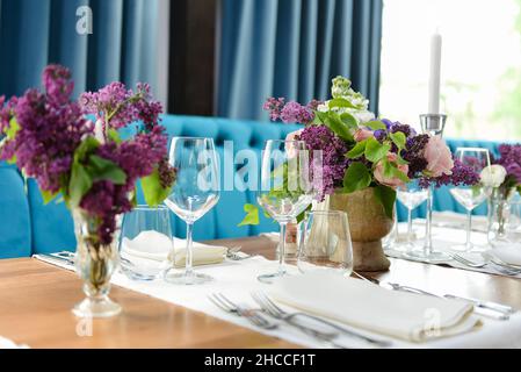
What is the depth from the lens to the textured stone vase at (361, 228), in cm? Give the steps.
Opposite edges: (364, 188), (364, 271)
True size across the line of sight ≈ 14.9 cm
Size in pixels = 271 − 188 = 83 px
Focal length ≈ 670 px
Depth = focal length × true size / size in pixels = 670 × 14.9 / 83 = 120.3 cm
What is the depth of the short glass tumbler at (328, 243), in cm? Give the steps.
Opposite edges: (324, 210), (324, 273)
True size across the line of sight ≈ 8.8 cm
Size in pixels = 273 − 210 = 63 px
Depth = focal length × true size / size in pixels = 670 × 8.8 / 63 = 93.6 cm
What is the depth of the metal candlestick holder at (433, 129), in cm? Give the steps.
Opposite edges: (425, 113), (429, 262)
True size across the line of sight ≈ 30.4 cm
Size in pixels = √((429 − 425)² + (262 − 113)²) = 149 px
Depth = focal length × true size / size in pixels = 670 × 30.4 / 149 = 136.7 cm
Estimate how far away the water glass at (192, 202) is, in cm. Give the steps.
Opposite edges: (197, 136), (183, 283)
True size across the line of sight ≈ 19.8 cm
Size in pixels = √((197 − 183)² + (283 − 136)²) = 148 px
Depth = focal length × true size / size in pixels = 670 × 19.8 / 148 = 89.6 cm
